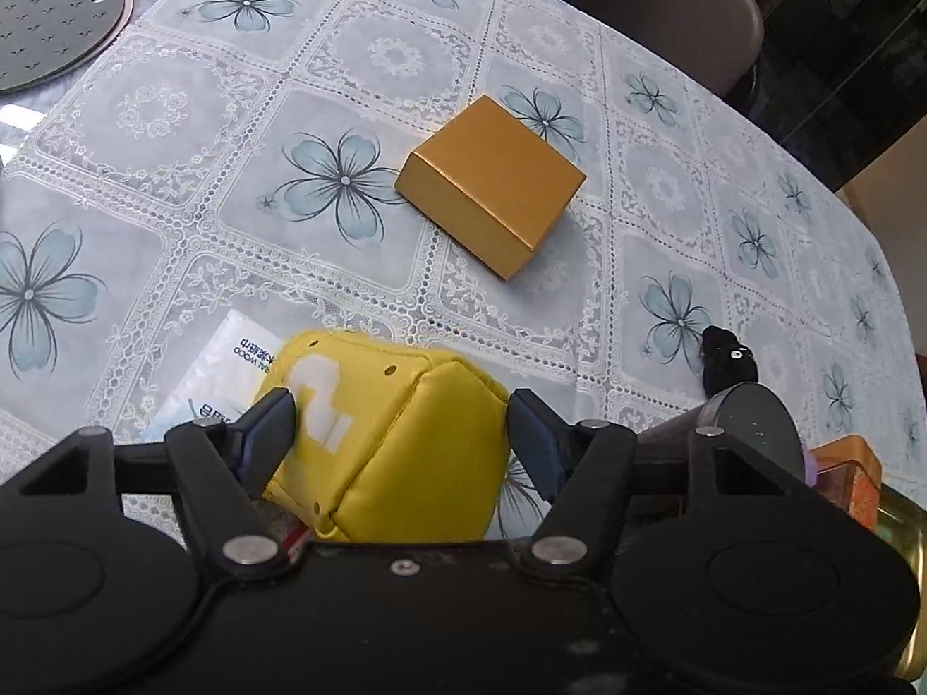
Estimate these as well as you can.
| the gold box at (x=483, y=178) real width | 0.084 meters |
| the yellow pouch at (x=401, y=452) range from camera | 0.129 meters |
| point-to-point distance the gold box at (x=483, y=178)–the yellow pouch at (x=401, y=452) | 0.191 meters |
